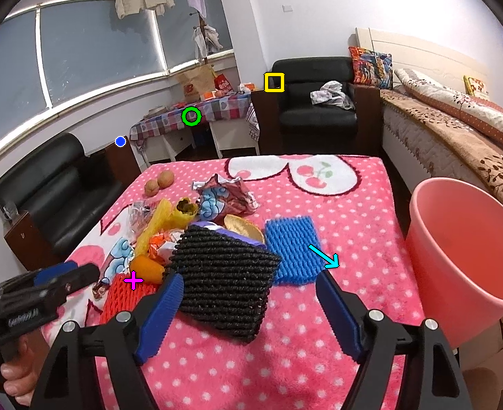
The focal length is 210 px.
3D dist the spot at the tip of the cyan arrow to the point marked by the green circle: 1.71 meters
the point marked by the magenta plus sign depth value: 0.20 meters
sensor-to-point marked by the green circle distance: 1.59 meters
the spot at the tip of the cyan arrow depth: 0.19 meters
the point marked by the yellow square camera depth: 1.70 meters
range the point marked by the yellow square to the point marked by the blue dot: 1.41 meters
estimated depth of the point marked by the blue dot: 0.98 meters
